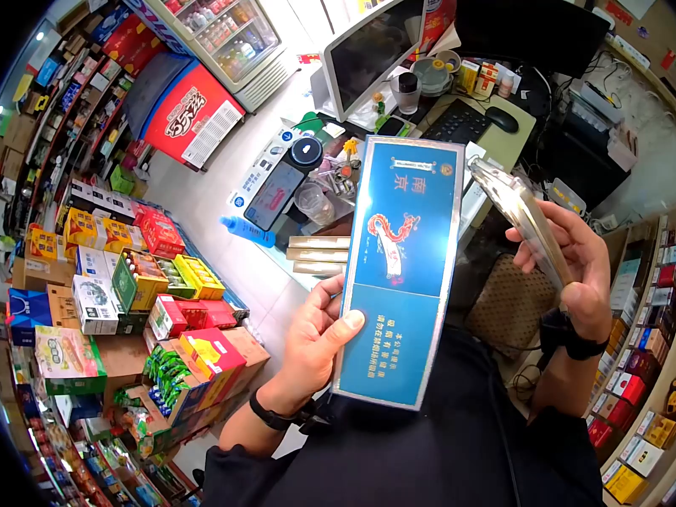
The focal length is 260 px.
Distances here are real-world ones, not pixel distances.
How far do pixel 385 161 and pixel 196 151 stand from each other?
84.84 inches

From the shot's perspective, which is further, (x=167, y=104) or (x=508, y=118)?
(x=167, y=104)

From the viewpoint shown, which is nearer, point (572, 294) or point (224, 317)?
point (572, 294)

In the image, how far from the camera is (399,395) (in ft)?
0.771

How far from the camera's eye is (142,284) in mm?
1018

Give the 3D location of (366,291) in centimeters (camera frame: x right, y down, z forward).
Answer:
(2.7, 3.6, 24.6)

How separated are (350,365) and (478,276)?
5.111 ft

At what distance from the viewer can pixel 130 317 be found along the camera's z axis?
962 millimetres

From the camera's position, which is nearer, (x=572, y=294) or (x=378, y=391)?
(x=572, y=294)

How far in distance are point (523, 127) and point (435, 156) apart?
0.635m

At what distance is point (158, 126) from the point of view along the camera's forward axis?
1334 mm

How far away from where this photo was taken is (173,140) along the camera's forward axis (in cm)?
157.4

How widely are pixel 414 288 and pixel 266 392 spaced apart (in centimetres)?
21.1

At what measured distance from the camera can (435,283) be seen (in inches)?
8.87

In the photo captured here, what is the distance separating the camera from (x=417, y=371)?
0.753 ft

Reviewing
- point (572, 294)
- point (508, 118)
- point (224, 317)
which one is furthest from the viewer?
point (224, 317)

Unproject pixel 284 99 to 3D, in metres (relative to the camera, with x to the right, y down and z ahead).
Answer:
(-0.502, -1.368, 1.993)

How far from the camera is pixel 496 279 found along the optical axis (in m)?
0.958

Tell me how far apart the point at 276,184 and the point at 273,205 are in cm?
4.6

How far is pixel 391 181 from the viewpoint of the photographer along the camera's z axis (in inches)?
9.37

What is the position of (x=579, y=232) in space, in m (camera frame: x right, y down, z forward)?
(0.215, -0.020, 0.157)

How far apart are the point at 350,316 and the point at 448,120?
0.647 metres

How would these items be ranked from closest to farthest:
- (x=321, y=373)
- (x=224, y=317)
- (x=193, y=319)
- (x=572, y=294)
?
(x=572, y=294)
(x=321, y=373)
(x=193, y=319)
(x=224, y=317)
